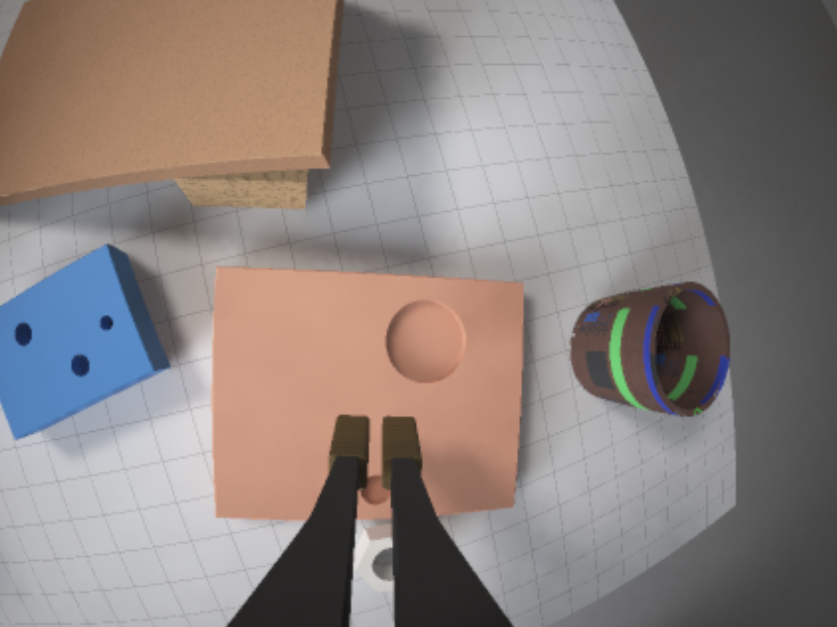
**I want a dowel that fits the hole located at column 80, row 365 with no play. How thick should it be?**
0.8 cm

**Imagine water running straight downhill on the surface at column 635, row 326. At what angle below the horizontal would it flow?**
90 deg

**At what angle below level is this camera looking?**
74 deg

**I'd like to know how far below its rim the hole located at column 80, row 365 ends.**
0.7 cm

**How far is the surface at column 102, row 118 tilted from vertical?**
75 deg

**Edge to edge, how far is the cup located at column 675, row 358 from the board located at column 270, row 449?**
3.1 cm

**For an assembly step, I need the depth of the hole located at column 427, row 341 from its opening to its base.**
0.4 cm

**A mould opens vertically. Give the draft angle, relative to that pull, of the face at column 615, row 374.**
1 deg

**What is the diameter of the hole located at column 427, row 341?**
3.2 cm

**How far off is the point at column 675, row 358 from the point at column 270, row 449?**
18.4 cm

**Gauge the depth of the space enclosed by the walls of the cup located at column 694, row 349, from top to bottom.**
5.4 cm

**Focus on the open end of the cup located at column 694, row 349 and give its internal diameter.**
4.7 cm

